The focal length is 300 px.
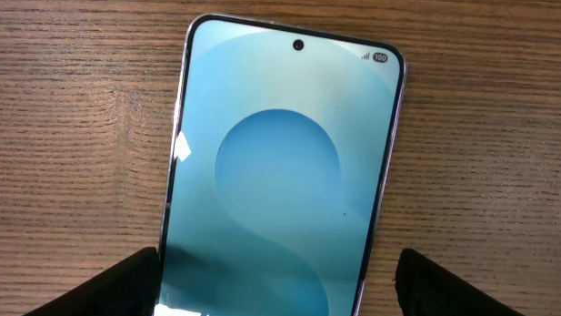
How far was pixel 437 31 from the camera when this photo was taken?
3.97 inches

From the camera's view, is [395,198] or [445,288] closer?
[445,288]

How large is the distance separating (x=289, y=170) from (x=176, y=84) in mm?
48

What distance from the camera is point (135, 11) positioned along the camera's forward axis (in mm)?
98

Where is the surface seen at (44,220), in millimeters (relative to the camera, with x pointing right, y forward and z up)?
(-84, 104, -22)

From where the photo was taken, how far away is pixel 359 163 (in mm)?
97

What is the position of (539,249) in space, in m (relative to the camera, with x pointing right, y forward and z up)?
(0.098, 0.109, -0.034)

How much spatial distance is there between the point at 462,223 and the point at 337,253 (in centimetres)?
4.9

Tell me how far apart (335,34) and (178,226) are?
81mm

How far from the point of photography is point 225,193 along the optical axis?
0.318 ft

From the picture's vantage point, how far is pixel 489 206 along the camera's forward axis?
10.7 cm

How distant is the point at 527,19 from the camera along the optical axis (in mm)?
101

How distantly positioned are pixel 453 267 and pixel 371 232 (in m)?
0.038

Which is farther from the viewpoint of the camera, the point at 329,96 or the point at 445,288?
the point at 329,96

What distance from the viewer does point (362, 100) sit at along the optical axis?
0.311 ft

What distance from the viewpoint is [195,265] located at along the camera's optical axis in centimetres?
10.0

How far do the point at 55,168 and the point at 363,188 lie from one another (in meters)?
0.106

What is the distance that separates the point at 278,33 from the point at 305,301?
90 mm

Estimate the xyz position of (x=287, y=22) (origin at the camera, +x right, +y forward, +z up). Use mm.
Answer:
(2, 99, 46)

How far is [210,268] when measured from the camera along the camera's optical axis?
10.0 cm

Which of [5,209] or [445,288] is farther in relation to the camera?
[5,209]
